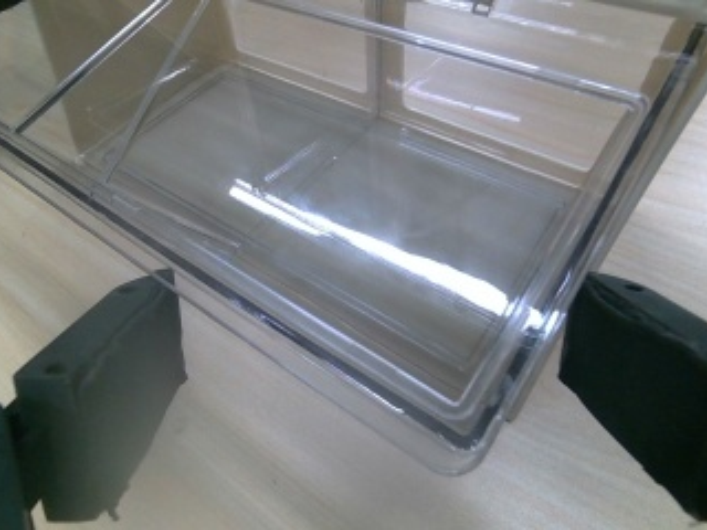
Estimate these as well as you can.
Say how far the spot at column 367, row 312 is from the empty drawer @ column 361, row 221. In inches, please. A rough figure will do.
2 inches or so.
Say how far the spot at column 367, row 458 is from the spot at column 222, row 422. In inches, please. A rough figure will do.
2 inches or so.
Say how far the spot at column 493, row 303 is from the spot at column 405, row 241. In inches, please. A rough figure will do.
2 inches or so.
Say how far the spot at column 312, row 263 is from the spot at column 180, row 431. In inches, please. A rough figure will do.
4 inches or so.
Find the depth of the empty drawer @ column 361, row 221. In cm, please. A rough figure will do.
23 centimetres or so.
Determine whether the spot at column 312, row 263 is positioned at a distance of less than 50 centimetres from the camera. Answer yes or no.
yes
